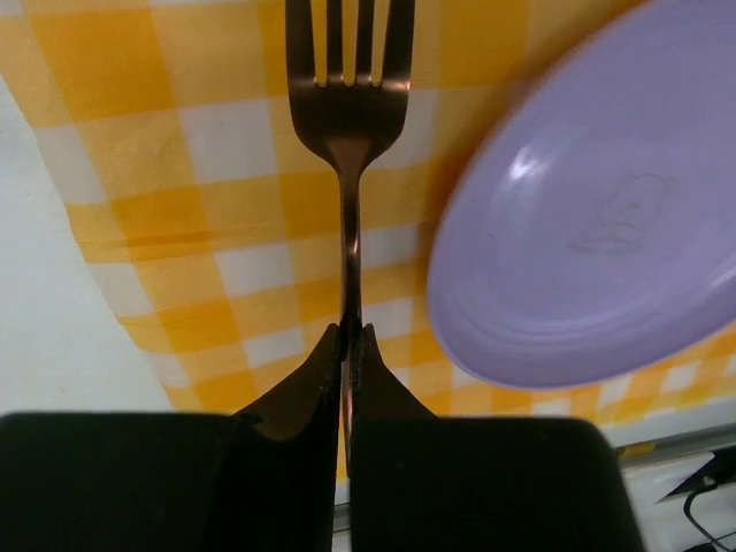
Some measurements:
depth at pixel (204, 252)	16.1 centimetres.
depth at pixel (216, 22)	12.0 centimetres.
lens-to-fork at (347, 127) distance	11.6 centimetres.
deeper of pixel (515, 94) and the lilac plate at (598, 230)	The lilac plate at (598, 230).
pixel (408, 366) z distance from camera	23.8 centimetres.
